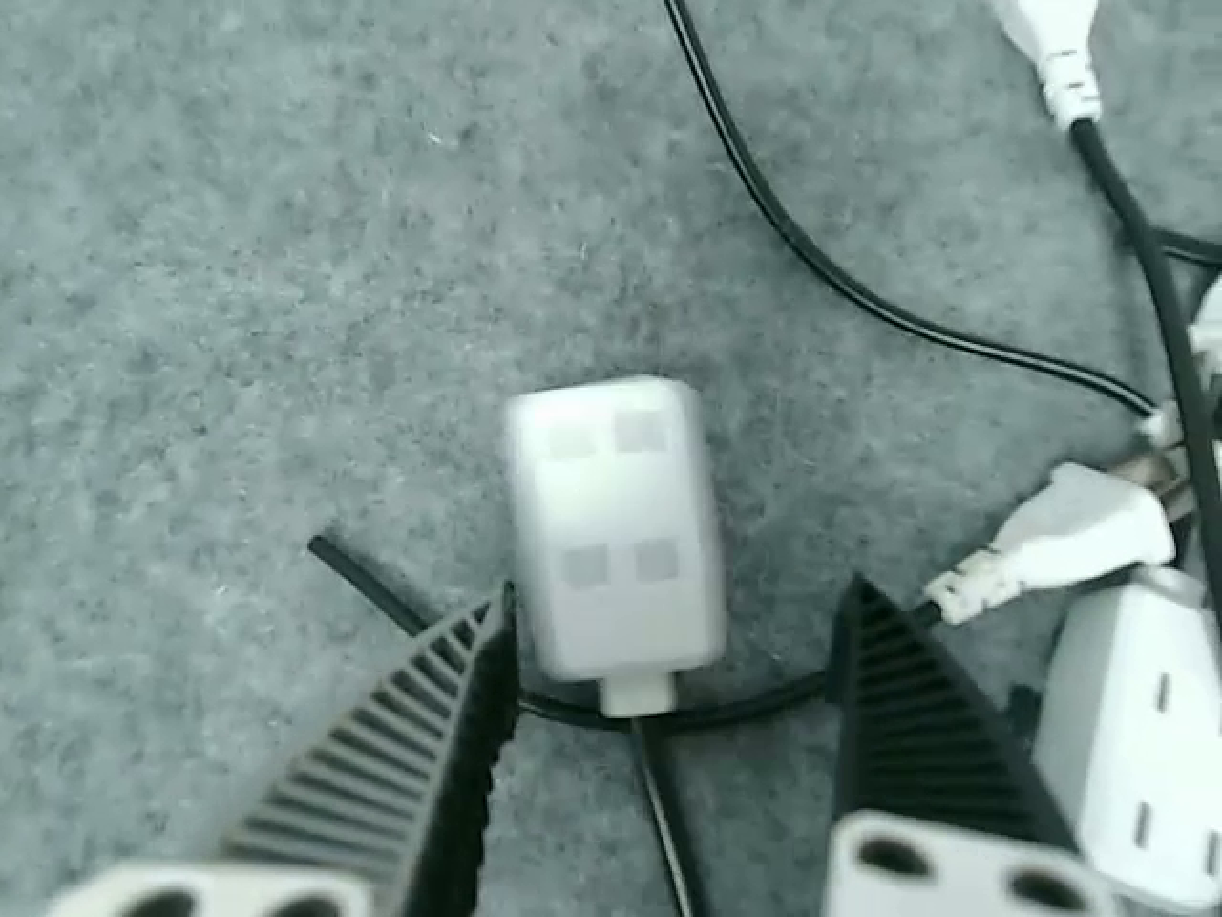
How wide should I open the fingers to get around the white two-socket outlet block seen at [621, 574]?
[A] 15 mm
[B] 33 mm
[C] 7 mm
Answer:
[B] 33 mm
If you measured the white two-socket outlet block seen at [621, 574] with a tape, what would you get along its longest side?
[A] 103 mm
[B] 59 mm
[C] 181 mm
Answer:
[B] 59 mm
